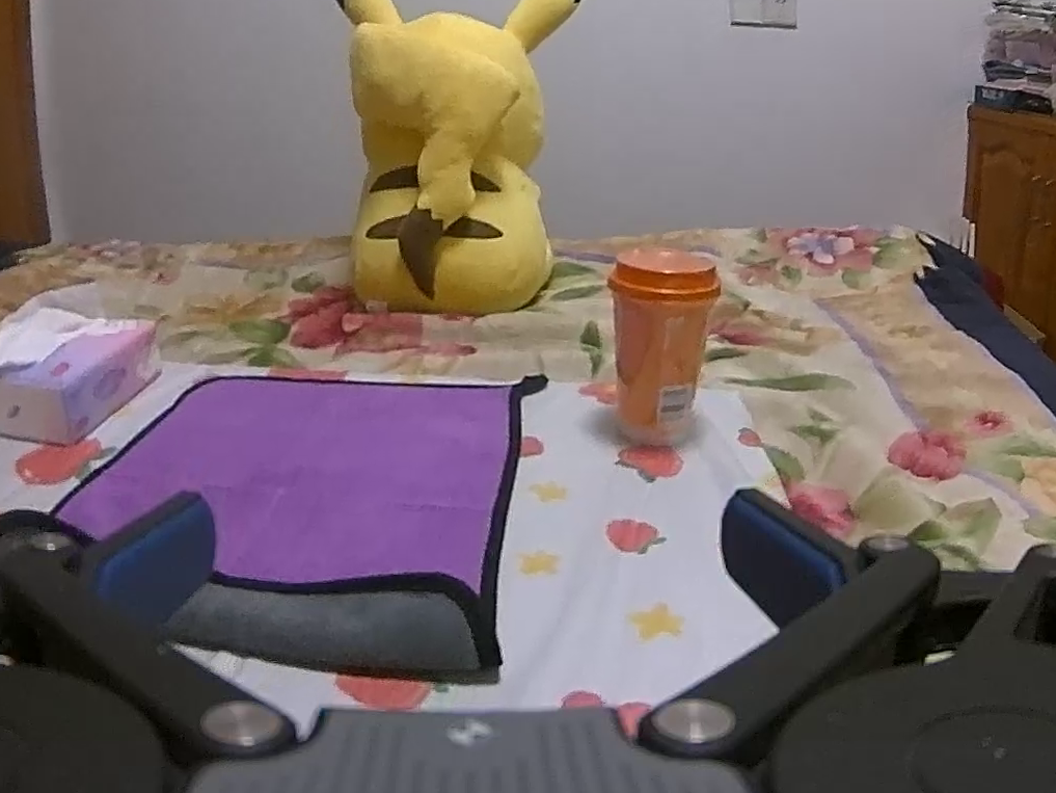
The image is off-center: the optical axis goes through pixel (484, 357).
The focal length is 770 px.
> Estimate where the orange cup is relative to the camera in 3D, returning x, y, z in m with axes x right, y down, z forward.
(0.131, -0.016, 0.509)
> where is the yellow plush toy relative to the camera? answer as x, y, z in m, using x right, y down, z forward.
(-0.026, -0.230, 0.802)
